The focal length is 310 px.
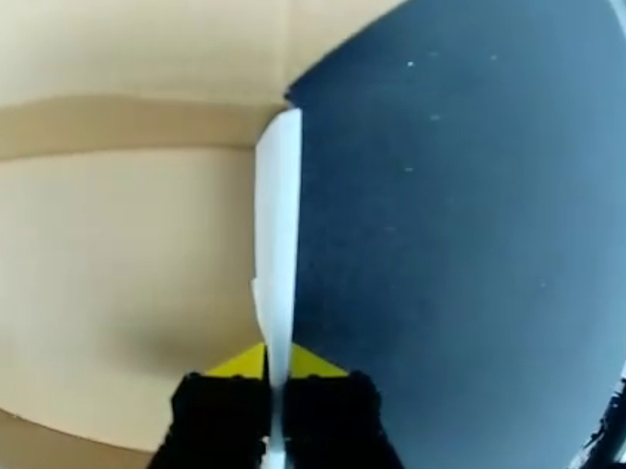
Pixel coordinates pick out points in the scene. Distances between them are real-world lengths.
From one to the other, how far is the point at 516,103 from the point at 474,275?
90 mm

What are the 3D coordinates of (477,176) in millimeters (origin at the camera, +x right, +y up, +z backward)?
(73, 25, -120)

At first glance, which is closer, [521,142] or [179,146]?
[179,146]

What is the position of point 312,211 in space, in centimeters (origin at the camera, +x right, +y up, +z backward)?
(0.0, 0.8, -10.7)

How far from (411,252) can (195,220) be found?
80 mm

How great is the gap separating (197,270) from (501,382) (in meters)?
0.168

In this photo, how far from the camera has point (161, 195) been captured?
0.093 m

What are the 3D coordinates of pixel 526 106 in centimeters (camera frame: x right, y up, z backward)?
(11.6, 6.5, -12.6)

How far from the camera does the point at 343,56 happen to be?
0.105m

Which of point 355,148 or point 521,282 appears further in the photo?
point 521,282

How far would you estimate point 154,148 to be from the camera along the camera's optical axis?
88 millimetres

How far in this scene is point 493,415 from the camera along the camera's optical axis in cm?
14.0

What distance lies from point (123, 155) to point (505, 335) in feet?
0.617

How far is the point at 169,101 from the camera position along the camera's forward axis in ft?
0.264

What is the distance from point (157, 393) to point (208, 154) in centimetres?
9.7

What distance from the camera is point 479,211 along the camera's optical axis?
12.2cm

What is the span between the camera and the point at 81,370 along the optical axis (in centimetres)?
9.4

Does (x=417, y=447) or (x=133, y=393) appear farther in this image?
(x=417, y=447)

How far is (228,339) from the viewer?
10.6 cm

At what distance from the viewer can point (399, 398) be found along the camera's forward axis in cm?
12.2

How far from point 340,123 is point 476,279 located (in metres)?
0.089
